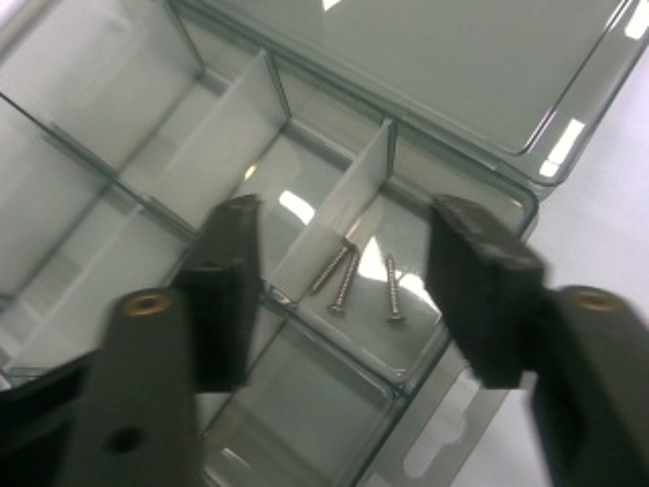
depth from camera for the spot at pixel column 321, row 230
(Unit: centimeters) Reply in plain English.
The depth of the spot at pixel column 321, row 230 is 13.6 cm.
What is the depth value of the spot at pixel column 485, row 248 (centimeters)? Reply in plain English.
From the viewpoint of this photo, the spot at pixel column 485, row 248 is 7.8 cm away.
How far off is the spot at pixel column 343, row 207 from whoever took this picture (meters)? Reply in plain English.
The distance from the camera to the spot at pixel column 343, row 207 is 0.143 m.
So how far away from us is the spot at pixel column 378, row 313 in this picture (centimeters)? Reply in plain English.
The camera is separated from the spot at pixel column 378, row 313 by 15.7 cm.
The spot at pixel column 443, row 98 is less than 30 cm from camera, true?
Yes
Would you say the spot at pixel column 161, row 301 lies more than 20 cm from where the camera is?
No
